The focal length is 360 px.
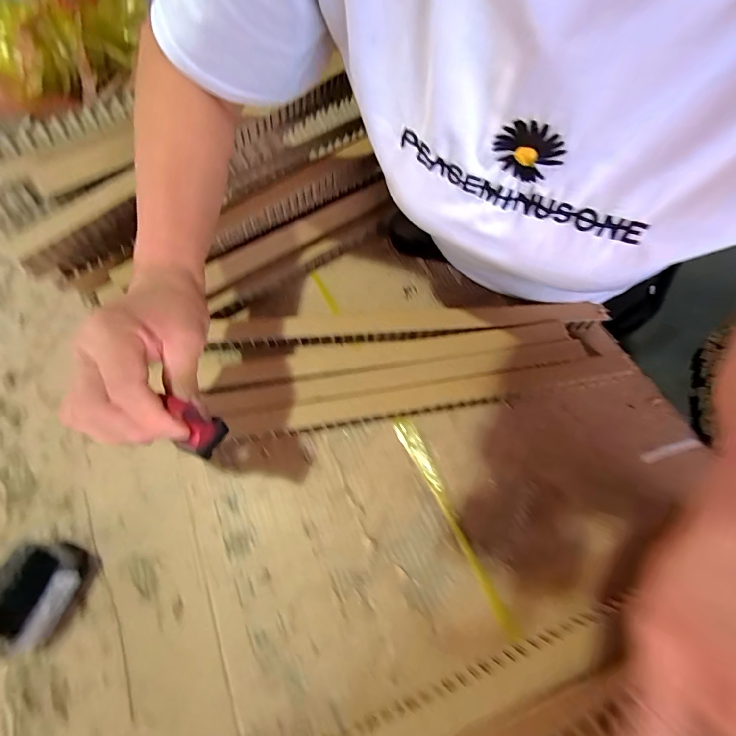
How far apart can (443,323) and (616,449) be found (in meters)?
0.23

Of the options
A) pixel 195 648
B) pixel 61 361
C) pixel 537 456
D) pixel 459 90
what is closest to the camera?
pixel 459 90

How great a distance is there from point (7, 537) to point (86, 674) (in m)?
0.15

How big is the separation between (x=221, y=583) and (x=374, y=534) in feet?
0.48

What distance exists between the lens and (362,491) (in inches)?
14.42

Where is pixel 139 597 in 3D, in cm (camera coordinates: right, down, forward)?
(-20.7, 20.8, 32.5)

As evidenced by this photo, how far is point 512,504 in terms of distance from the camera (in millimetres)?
360

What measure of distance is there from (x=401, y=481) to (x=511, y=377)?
16.5cm

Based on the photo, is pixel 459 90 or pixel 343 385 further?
pixel 343 385

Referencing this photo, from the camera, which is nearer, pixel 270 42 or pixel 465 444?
pixel 270 42

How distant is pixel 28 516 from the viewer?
355mm

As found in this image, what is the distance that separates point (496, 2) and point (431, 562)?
15.44 inches

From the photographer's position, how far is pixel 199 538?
34.6 centimetres

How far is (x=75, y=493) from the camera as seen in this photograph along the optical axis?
1.193 feet

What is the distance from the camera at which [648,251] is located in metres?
0.22

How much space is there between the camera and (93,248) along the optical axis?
39.7 centimetres

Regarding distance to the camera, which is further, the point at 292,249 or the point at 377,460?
the point at 292,249

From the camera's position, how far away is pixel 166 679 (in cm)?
29.9

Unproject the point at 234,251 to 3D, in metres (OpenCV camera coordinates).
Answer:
(-0.158, -0.139, 0.426)

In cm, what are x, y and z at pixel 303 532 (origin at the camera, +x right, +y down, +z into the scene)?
(-6.3, 16.2, 35.2)

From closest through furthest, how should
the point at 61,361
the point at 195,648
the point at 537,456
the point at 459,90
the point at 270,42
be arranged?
the point at 459,90
the point at 270,42
the point at 195,648
the point at 537,456
the point at 61,361

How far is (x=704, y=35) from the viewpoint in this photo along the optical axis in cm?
14.1

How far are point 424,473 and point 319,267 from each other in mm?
294
